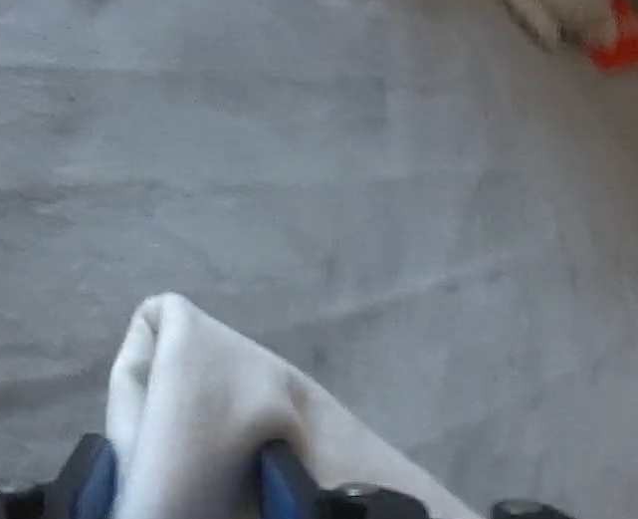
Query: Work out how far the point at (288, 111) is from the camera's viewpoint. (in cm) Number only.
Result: 34.0
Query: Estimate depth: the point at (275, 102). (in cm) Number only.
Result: 33.7
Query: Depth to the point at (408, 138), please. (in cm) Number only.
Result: 38.8
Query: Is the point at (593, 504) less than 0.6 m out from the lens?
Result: Yes.
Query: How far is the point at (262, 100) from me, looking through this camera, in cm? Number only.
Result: 33.2
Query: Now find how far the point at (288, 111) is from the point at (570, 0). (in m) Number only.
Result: 0.384
